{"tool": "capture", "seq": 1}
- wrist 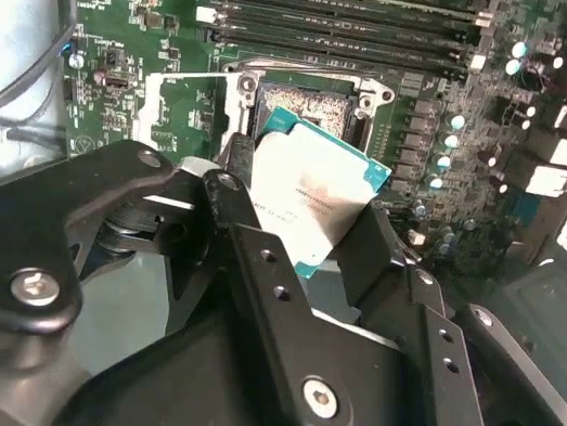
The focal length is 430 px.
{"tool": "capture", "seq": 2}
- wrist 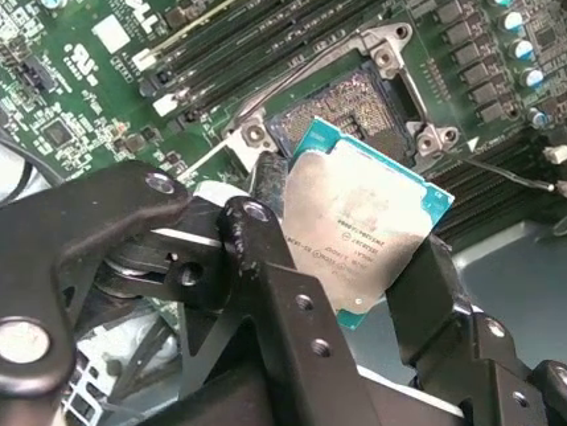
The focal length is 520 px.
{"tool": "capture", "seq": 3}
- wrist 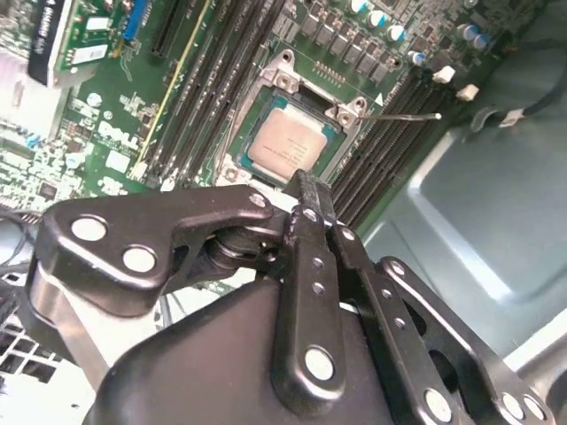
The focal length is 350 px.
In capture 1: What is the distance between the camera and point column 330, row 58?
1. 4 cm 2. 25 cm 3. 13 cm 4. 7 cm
2.
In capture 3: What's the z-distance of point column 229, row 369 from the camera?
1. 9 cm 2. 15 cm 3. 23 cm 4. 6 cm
4.
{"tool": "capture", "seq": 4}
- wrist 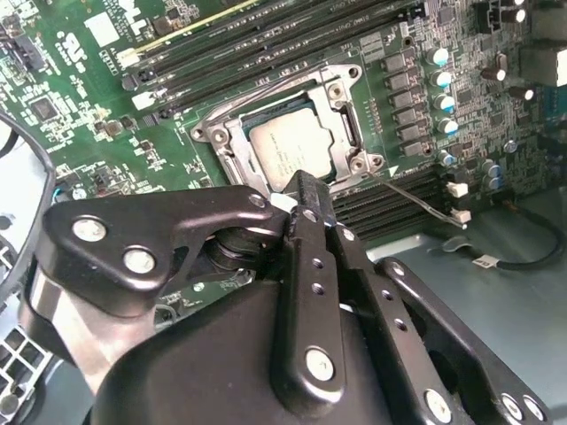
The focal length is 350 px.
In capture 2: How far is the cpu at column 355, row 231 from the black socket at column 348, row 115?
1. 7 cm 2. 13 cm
2.
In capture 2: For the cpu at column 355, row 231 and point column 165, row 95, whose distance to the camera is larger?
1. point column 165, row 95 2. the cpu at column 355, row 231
1.
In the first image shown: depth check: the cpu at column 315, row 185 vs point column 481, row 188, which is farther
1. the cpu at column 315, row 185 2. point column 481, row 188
2.
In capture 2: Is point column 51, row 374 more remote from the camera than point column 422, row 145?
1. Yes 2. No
2.
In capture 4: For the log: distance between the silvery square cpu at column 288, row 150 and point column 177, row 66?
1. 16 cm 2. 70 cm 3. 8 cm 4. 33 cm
3.
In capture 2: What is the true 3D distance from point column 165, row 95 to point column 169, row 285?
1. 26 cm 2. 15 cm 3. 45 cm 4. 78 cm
2.
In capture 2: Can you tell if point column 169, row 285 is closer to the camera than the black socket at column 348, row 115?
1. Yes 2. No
1.
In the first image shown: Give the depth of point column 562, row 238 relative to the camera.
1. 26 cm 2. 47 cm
1.
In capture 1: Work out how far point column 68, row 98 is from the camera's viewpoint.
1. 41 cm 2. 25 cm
2.
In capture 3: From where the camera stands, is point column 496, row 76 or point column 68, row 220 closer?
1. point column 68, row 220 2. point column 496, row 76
1.
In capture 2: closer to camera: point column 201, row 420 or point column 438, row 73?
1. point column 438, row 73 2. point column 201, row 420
2.
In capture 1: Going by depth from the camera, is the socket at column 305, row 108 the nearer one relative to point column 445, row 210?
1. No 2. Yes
2.
